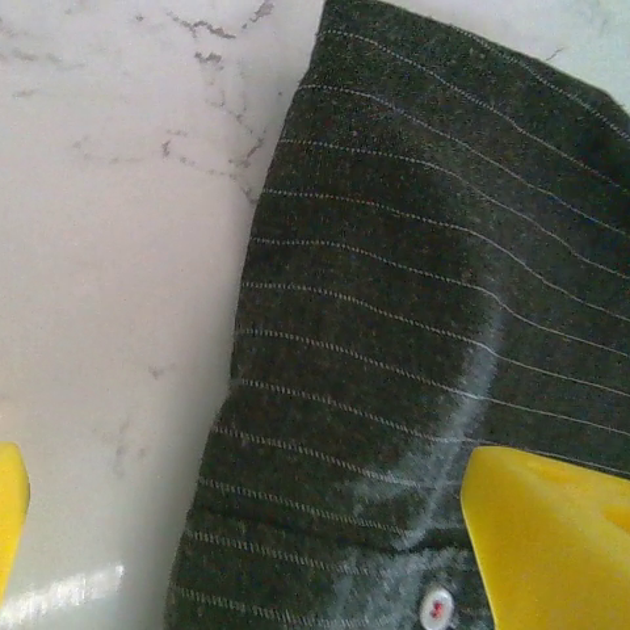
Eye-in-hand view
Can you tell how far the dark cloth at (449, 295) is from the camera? Around 12.6 cm
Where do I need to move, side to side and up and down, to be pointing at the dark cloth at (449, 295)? 5.0 cm to the right / 1.4 cm up
